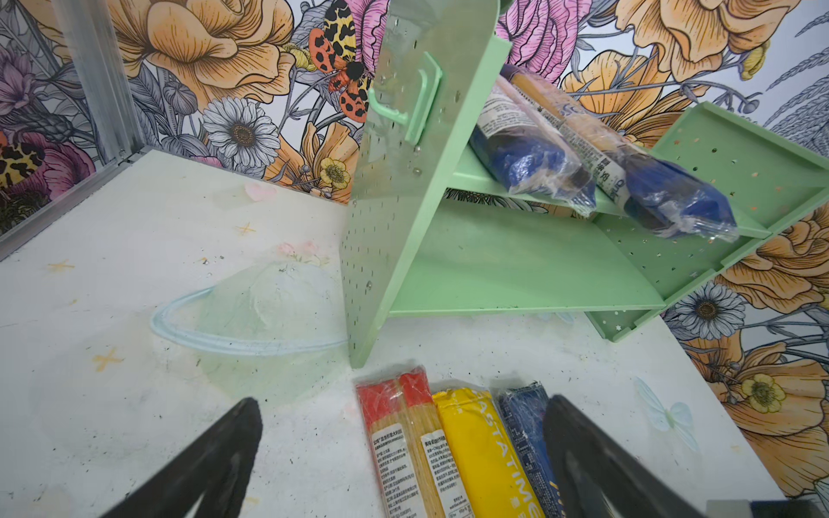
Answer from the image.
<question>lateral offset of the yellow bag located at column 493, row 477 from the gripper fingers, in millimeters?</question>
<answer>Looks like 97 mm right.</answer>
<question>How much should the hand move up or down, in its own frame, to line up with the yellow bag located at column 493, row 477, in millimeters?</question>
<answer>You'd move 250 mm down.</answer>
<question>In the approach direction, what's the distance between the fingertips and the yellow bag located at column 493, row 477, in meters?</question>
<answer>It's 0.111 m.</answer>
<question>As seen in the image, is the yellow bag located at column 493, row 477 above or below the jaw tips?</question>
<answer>In the image, the yellow bag located at column 493, row 477 is below the jaw tips.</answer>
